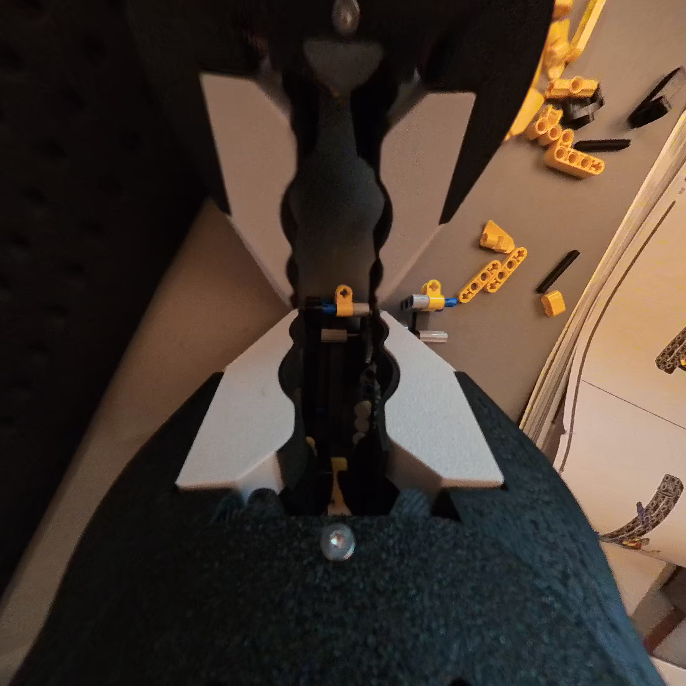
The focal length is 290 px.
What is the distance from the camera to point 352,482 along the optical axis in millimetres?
140

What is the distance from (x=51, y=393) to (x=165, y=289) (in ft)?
0.251

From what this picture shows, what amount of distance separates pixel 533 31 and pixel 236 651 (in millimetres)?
134

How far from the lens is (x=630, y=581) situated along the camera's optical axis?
24.3cm

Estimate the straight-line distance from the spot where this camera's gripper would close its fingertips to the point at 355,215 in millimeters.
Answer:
57

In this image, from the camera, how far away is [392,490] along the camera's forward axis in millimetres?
132

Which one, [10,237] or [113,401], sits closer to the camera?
[10,237]

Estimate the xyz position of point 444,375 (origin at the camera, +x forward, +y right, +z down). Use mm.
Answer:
(92, 32, 10)

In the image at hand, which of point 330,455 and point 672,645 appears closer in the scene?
point 330,455

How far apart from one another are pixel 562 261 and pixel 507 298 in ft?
0.126

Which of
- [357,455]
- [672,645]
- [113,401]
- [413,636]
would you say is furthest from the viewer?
[672,645]

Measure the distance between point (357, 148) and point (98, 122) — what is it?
110 mm

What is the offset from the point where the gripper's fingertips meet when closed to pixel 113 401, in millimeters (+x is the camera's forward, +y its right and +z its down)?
(17, -134, 50)

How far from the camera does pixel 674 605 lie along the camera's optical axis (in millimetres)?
259

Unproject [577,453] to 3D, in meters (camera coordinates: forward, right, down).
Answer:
(0.172, 0.140, 0.066)

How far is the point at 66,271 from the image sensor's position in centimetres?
13.4

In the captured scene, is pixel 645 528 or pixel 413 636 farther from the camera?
pixel 645 528

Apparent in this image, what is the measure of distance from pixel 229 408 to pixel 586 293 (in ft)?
0.722

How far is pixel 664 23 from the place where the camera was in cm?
15.3

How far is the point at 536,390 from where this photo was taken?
195mm

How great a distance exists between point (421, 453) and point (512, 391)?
160 mm

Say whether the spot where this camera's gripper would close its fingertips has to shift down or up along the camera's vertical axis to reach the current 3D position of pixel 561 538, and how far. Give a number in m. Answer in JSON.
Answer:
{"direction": "down", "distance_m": 0.051}

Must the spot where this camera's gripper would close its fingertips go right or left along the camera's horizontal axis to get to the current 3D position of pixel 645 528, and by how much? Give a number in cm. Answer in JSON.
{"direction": "right", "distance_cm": 19.1}

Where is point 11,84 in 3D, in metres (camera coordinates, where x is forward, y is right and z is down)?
(0.115, -0.132, -0.103)

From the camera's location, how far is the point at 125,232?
0.442 ft

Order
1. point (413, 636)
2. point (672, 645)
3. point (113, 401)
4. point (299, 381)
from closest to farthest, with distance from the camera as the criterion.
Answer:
1. point (413, 636)
2. point (299, 381)
3. point (113, 401)
4. point (672, 645)

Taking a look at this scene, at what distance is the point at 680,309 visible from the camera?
19.1 centimetres
